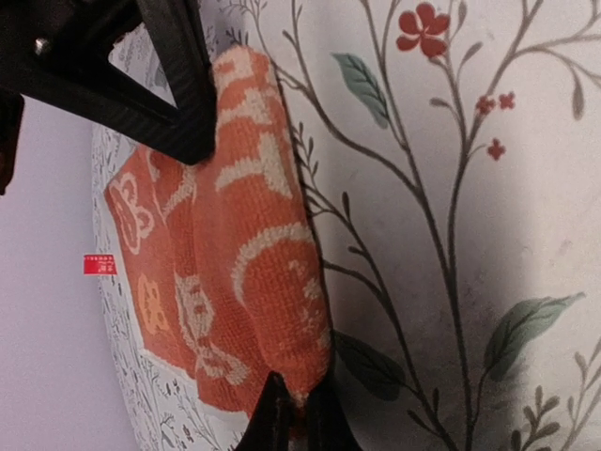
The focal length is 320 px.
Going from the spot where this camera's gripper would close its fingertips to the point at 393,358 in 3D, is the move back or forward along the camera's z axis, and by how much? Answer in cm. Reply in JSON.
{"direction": "back", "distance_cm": 1.8}

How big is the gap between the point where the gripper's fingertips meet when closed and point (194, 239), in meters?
0.06

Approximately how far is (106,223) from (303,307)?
0.35 meters

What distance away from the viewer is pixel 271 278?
0.252 ft

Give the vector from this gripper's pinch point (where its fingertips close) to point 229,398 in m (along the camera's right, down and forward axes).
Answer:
(-0.025, 0.012, 0.007)

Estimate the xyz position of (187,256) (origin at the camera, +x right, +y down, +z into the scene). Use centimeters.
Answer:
(-4.2, 1.3, 11.5)

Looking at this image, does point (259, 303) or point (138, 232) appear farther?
point (138, 232)

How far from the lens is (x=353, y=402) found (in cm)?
8.5

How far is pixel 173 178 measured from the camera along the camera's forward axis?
0.12 metres

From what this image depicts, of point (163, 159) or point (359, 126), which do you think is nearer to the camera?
point (359, 126)

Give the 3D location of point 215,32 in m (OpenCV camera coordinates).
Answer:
(-0.040, -0.091, 0.133)

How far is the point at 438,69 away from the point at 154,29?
0.250 ft

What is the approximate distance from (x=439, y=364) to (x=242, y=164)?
0.07 m

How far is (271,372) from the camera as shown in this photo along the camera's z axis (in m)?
0.09

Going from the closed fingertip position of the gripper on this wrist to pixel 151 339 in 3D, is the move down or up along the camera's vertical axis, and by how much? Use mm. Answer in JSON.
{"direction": "down", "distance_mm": 27}

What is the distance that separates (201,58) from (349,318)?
0.09 m

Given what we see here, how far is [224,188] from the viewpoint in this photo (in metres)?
0.08

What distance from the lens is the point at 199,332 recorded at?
111 millimetres

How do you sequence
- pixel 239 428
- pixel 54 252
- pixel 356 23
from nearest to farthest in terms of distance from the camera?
pixel 356 23, pixel 239 428, pixel 54 252

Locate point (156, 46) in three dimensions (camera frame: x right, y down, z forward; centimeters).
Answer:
(-4.1, -5.0, 7.7)

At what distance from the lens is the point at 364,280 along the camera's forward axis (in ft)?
0.27

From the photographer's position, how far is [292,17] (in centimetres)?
9.5

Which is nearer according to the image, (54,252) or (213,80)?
(213,80)

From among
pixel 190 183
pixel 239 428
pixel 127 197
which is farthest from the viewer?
pixel 127 197

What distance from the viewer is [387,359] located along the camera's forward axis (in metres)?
0.08

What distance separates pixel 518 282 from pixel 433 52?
54mm

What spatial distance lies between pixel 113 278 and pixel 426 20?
1.267 ft
